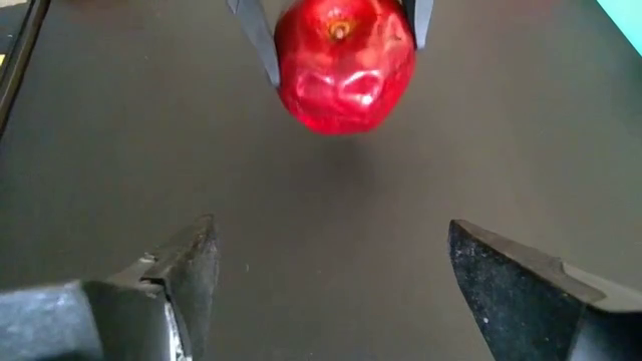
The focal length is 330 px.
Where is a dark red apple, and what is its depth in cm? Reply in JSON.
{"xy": [344, 41], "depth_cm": 15.3}
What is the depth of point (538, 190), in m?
0.210
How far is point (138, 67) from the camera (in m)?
0.310
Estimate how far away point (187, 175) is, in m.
0.251
